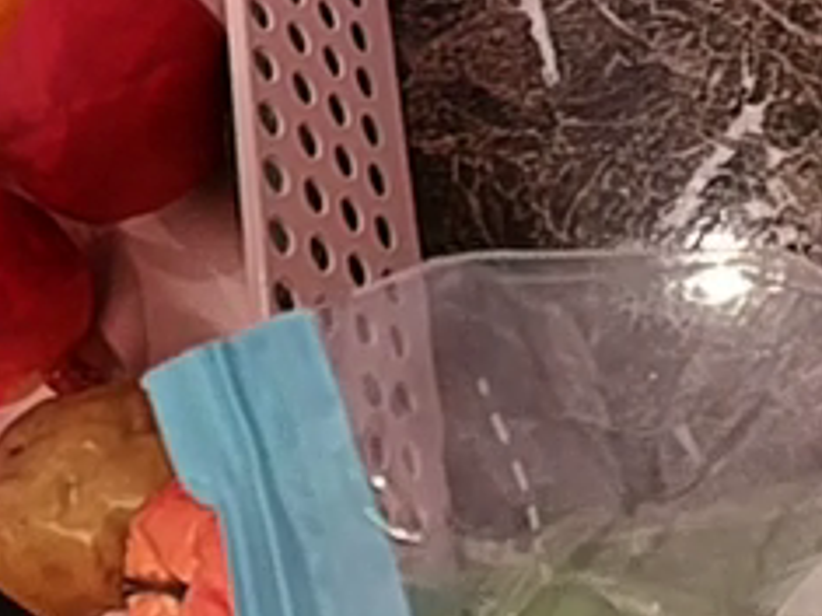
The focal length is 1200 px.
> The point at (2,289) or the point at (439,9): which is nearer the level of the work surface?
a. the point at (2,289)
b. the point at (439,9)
b
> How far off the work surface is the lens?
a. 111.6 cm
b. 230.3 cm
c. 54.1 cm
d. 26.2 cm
d
